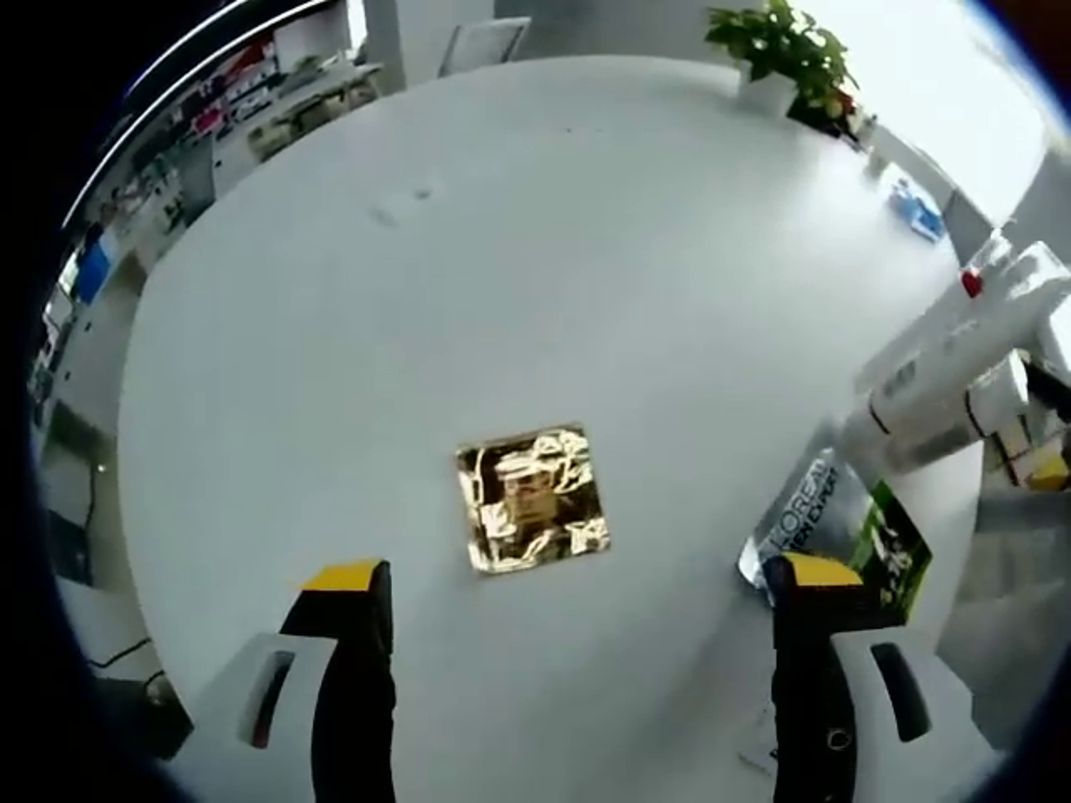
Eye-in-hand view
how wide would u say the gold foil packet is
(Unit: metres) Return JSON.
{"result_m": 0.06}
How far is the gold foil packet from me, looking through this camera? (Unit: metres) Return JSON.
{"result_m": 0.16}
